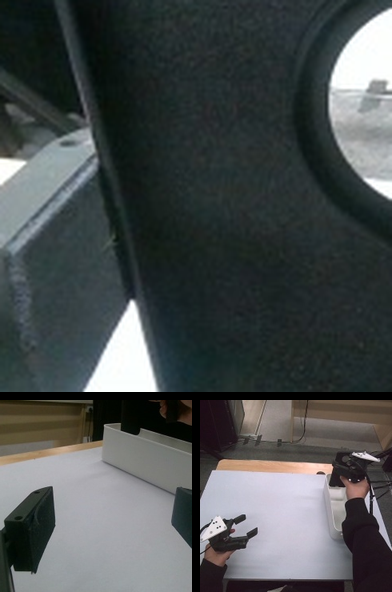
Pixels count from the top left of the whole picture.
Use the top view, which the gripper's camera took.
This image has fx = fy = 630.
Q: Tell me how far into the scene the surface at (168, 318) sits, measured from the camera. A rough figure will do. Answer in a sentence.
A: Measured from the camera, the surface at (168, 318) is 9 cm away.
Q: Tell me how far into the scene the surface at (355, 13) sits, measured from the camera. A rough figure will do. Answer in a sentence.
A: Measured from the camera, the surface at (355, 13) is 6 cm away.
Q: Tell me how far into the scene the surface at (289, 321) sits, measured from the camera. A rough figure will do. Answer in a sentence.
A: Measured from the camera, the surface at (289, 321) is 8 cm away.
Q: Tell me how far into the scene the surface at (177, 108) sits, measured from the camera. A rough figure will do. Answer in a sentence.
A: Measured from the camera, the surface at (177, 108) is 7 cm away.
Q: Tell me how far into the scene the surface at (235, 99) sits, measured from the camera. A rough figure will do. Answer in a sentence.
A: Measured from the camera, the surface at (235, 99) is 7 cm away.
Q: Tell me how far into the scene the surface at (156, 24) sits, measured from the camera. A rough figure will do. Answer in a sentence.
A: Measured from the camera, the surface at (156, 24) is 7 cm away.
